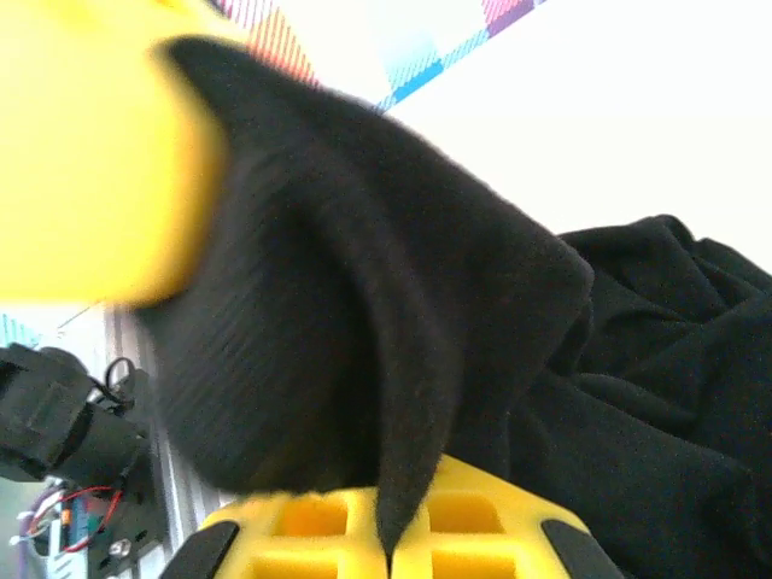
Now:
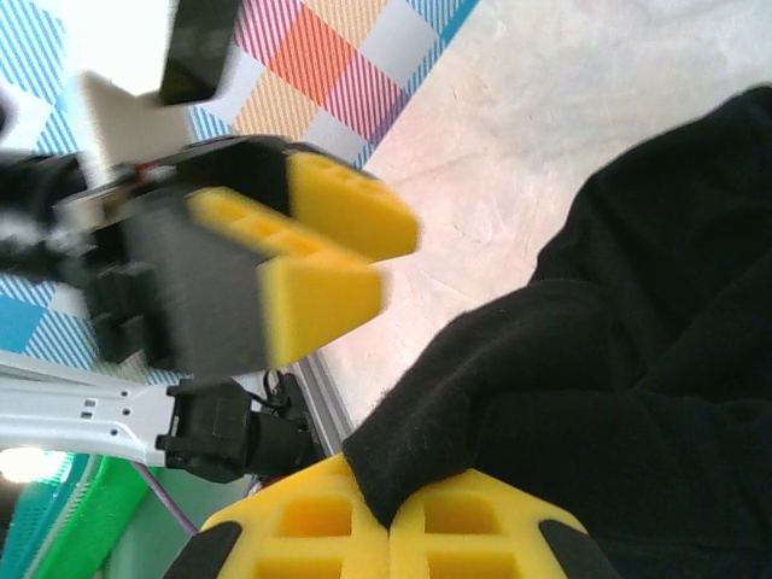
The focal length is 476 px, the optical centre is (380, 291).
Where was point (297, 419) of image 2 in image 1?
[138, 423]
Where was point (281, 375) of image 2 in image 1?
[133, 369]
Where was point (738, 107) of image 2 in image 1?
[654, 226]
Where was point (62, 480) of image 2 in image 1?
out of view
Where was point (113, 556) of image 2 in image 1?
out of view
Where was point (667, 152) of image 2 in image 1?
[591, 246]
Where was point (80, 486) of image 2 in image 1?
out of view
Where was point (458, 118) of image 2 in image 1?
hidden
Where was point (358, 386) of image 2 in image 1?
hidden
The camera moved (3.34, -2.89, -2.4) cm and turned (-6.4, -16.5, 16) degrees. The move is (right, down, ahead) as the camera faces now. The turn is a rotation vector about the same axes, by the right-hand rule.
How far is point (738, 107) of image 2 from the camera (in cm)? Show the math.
In image 1: (654, 226)
Lens distortion: small
Corrected for the turn = (654, 226) rotated by (6.4, 16.5, -16) degrees = (845, 29)
Shift in x = 845 - 738 = 107 px
Pixels from centre = 845 - 380 = 465 px
Depth = (focal length × move right - pixels from centre × move ahead) / shift = (476 × 3.34 - 465 × (-2.4)) / 107 = (1589.84 - (-1116)) / 107 = 2705.84 / 107 = 25.3 cm
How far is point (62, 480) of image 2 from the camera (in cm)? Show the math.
In image 1: out of view, so can't triangulate
Depth by eye ≈ 70.5 cm
